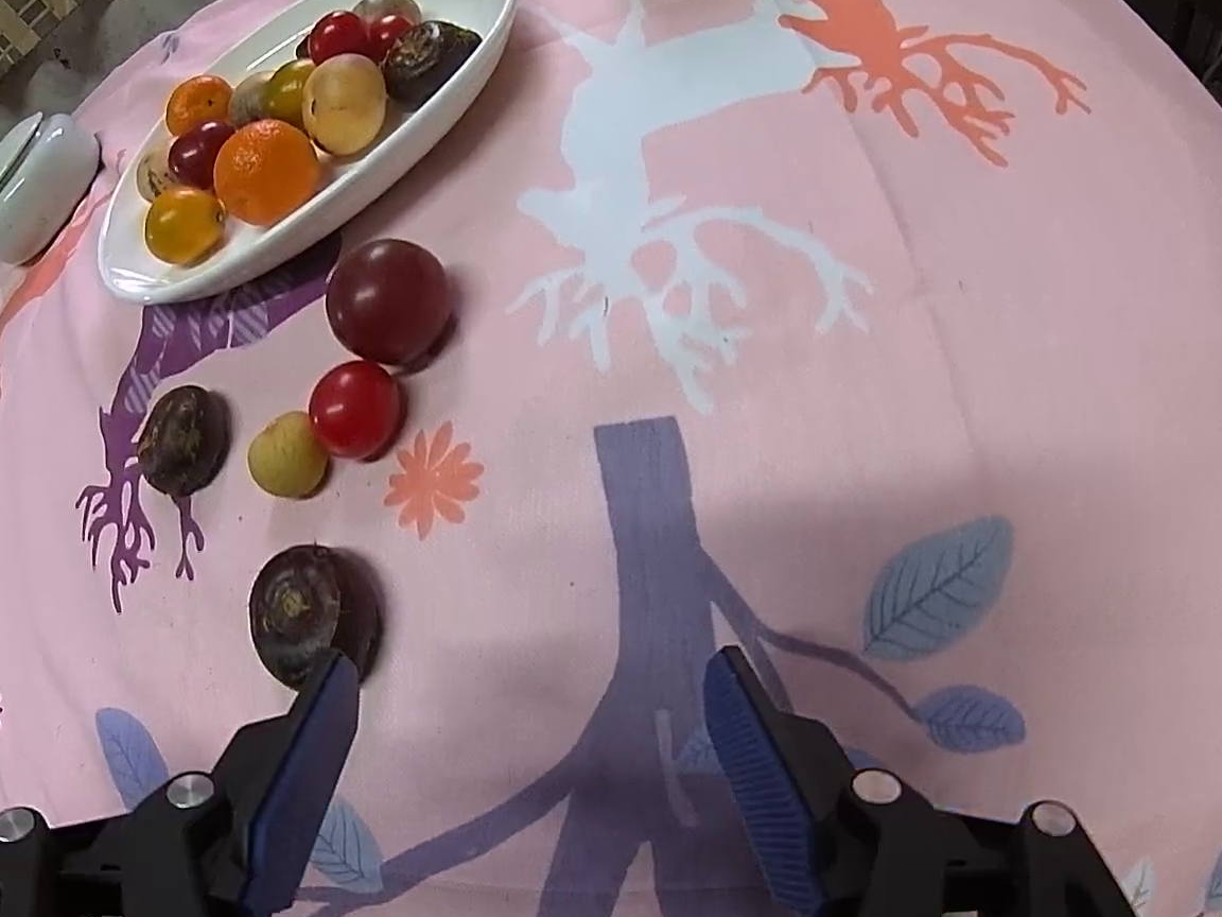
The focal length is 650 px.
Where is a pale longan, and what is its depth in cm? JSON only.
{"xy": [287, 454], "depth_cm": 19.6}
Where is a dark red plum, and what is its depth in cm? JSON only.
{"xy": [387, 298], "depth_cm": 18.7}
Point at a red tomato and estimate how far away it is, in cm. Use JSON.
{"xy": [353, 408], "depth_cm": 18.9}
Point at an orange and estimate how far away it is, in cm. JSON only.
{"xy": [264, 172], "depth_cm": 22.4}
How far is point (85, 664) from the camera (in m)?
0.230
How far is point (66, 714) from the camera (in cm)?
22.7
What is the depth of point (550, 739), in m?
0.158
